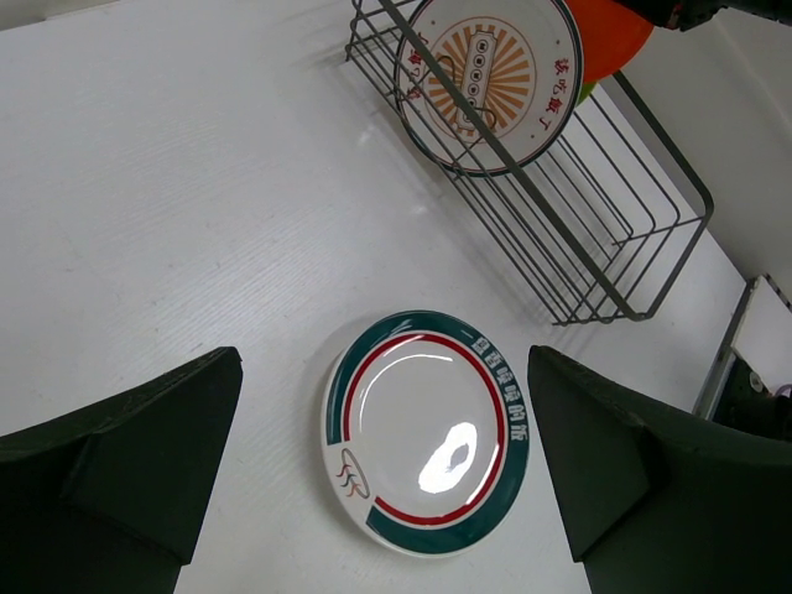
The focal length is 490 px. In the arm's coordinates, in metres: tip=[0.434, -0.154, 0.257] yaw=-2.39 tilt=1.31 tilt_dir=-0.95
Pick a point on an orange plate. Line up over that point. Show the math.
Orange plate: pixel (614, 31)
Where the gripper would land: (244, 439)
Gap right in the image ≈ 0.260 m
Gap up in the image ≈ 0.358 m
Image right, in the arm's axes = (cos(yaw), sin(yaw)) = (cos(-2.39), sin(-2.39)) = (-0.731, -0.683)
Image up, in the arm's axes = (-sin(yaw), cos(yaw)) = (0.683, -0.731)
Move = gap right × image right + gap up × image up = 0.260 × (-0.731, -0.683) + 0.358 × (0.683, -0.731) = (0.054, -0.439) m
Goal = tip + move = (0.434, -0.154) + (0.054, -0.439) = (0.488, -0.593) m
Distance to move = √(0.054² + (-0.439)²) = 0.442 m
Lined up before the move (within 0.02 m)? 0.442 ≥ 0.02, so no
